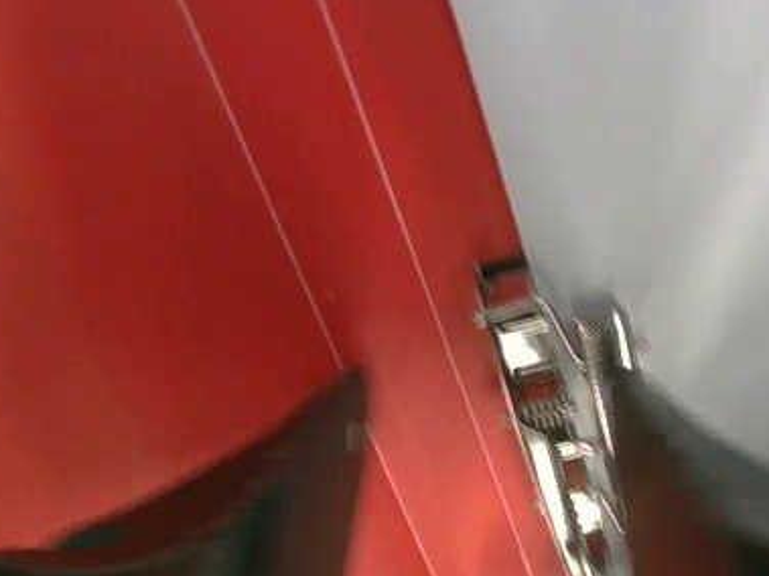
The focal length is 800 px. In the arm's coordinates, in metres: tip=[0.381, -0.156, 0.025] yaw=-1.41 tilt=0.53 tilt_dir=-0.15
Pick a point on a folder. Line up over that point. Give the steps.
Folder: at (84, 169)
Where the gripper would land: (486, 379)
Gap right in the image ≈ -0.063 m
Gap up in the image ≈ 0.043 m
Image right, in the arm's axes = (cos(yaw), sin(yaw)) = (cos(-1.41), sin(-1.41)) = (0.160, -0.987)
Image up, in the arm's axes = (-sin(yaw), cos(yaw)) = (0.987, 0.160)
Move = gap right * image right + gap up * image up = -0.063 * (0.160, -0.987) + 0.043 * (0.987, 0.160) = (0.032, 0.069) m
Target = tip + move = (0.381, -0.156) + (0.032, 0.069) = (0.413, -0.087) m
Length of the move = sqrt(0.032^2 + 0.069^2) = 0.076 m
Lined up already (within 0.02 m)? 0.076 >= 0.02, so no
